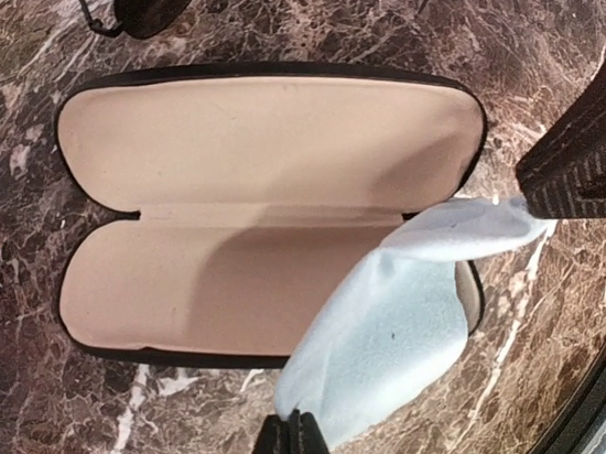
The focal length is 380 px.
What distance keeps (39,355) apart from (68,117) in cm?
11.9

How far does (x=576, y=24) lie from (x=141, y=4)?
0.263m

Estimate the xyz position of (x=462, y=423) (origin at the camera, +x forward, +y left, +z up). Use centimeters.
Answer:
(17.4, -8.8, -10.6)

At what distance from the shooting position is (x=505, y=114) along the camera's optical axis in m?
0.173

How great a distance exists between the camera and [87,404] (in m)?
0.150

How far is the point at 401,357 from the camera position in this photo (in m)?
0.105

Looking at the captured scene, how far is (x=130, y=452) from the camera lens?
0.502ft

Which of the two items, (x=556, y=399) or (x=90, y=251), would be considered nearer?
(x=90, y=251)

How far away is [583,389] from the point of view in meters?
0.187

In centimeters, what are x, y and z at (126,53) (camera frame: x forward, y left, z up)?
(14.9, 8.1, 8.1)

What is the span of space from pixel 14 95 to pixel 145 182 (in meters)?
0.097

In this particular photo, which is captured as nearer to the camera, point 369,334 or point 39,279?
point 369,334

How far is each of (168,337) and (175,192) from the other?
0.184 feet

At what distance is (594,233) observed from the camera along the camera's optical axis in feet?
0.601

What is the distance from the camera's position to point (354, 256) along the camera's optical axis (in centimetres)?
14.3

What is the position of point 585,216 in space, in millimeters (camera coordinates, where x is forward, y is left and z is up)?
(92, -85, 3)

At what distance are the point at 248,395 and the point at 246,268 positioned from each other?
0.067 metres

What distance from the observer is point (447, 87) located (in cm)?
11.3

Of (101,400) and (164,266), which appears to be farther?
(101,400)

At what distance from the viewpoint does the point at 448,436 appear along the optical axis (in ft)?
0.570

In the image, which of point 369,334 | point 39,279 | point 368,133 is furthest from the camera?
point 39,279

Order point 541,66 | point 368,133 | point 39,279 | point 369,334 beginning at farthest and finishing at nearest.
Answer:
point 541,66
point 39,279
point 368,133
point 369,334
